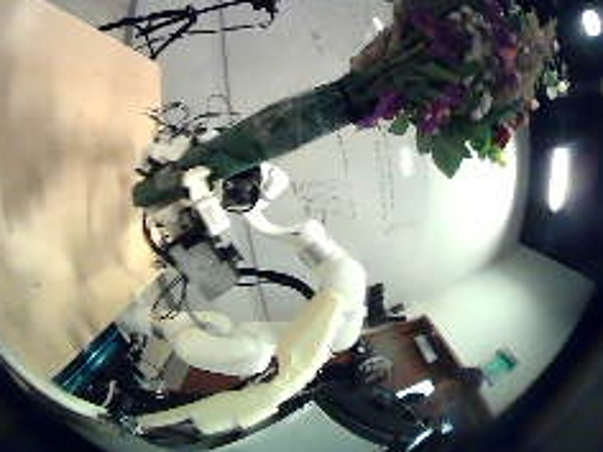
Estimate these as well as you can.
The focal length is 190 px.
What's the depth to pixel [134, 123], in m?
0.400 m.

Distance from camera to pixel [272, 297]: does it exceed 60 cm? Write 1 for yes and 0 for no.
1

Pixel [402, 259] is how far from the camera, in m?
1.382 m.

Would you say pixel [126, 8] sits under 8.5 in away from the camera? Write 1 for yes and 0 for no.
0

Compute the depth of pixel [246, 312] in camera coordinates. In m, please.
1.551 m.

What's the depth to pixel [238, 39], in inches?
29.2 in.

